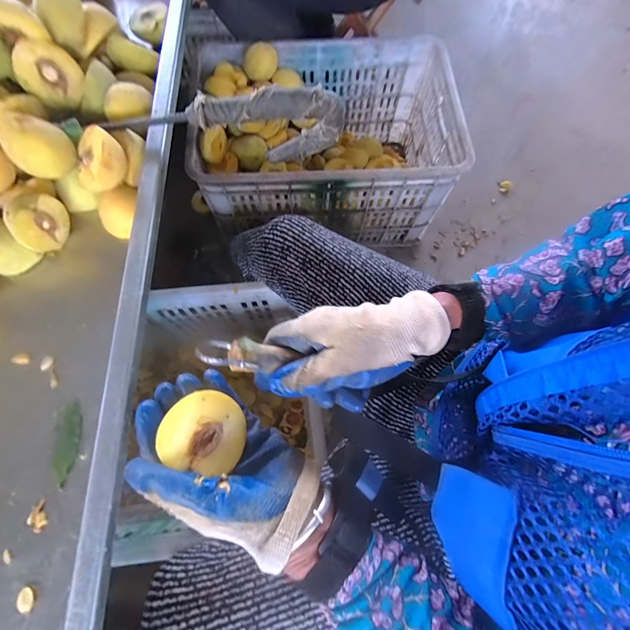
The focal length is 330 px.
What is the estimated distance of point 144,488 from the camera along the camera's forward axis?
0.219 metres

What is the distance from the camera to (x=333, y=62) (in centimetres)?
72.5

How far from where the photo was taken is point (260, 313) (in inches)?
23.95

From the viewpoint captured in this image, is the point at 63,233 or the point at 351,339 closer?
the point at 351,339

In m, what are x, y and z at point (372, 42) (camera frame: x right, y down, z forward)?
(0.122, -0.577, 0.696)

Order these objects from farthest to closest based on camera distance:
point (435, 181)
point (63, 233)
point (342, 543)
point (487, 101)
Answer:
point (487, 101), point (435, 181), point (63, 233), point (342, 543)

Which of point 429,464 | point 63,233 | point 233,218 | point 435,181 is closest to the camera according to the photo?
point 429,464

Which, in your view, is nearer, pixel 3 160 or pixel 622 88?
pixel 3 160

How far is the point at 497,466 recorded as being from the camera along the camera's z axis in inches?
8.86

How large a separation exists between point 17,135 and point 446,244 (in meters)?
0.830

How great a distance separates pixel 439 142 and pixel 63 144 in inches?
26.57

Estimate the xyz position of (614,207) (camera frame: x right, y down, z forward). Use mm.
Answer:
(235, -84, 257)

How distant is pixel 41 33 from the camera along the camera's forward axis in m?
0.381

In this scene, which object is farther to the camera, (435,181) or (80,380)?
(435,181)

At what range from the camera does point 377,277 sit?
415mm

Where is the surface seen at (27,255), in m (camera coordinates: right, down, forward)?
(-0.333, -0.069, 0.380)

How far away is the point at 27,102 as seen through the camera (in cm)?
37.1

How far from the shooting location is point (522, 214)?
90.4cm

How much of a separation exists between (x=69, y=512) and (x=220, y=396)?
0.673 feet

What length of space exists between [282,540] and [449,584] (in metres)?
0.141

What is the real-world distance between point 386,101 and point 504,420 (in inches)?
34.49

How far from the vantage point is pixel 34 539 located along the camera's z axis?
30.5 cm

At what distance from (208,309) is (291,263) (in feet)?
0.715
